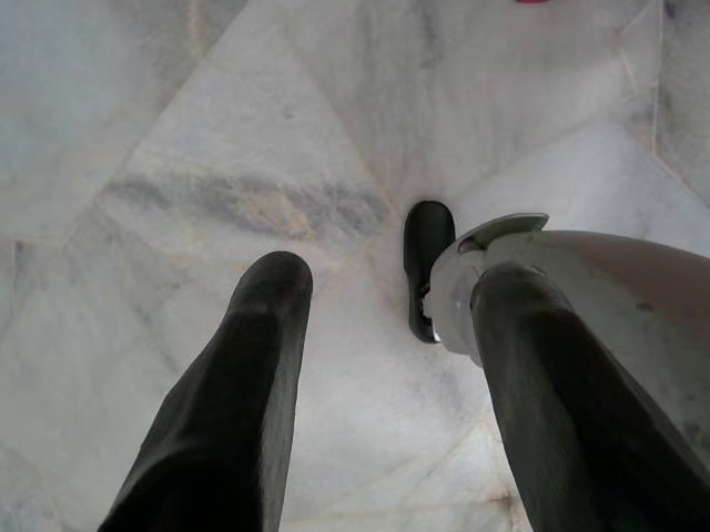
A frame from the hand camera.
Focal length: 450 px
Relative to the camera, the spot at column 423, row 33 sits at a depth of 59 centimeters.
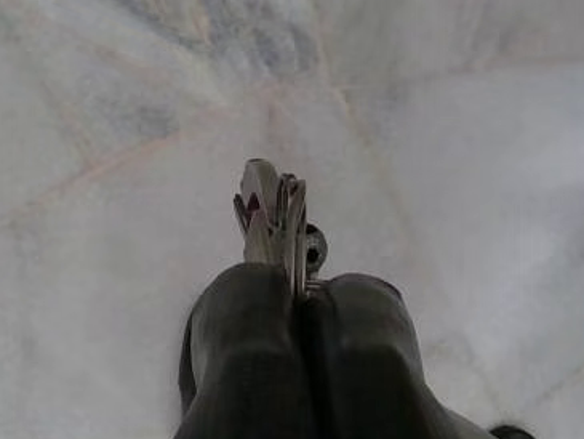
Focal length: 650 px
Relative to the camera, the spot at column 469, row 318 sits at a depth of 66 centimeters.
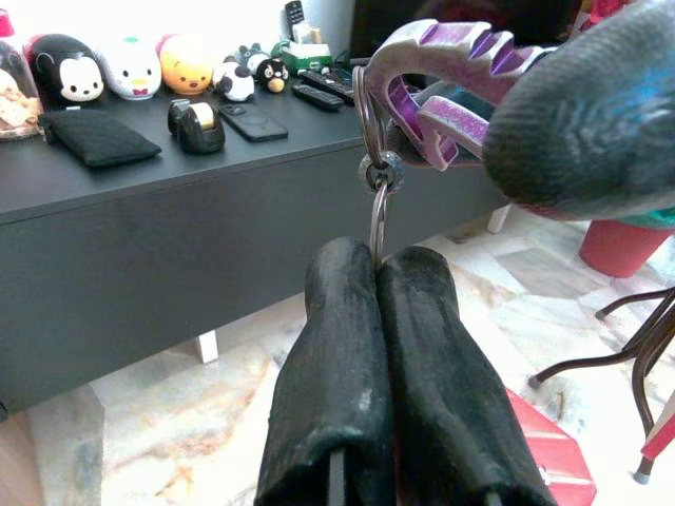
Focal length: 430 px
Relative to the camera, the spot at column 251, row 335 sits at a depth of 110 centimeters.
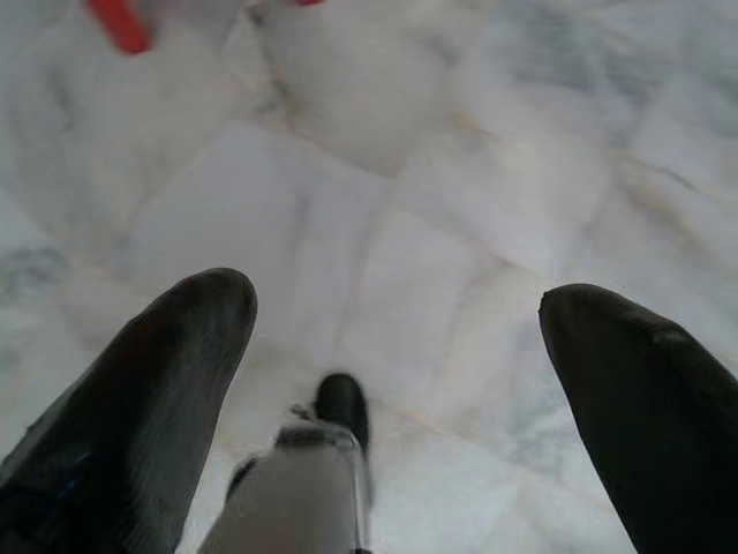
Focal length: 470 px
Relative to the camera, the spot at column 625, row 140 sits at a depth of 69 centimeters.
